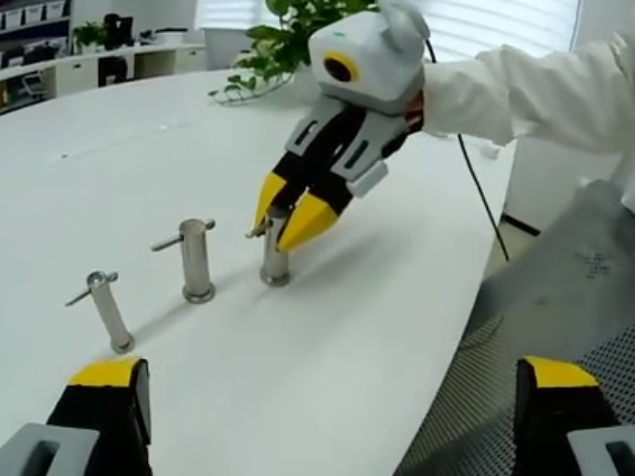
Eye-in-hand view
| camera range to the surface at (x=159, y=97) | 760 mm. |
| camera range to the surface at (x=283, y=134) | 599 mm. |
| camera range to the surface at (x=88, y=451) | 51 mm. |
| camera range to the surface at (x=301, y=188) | 259 mm. |
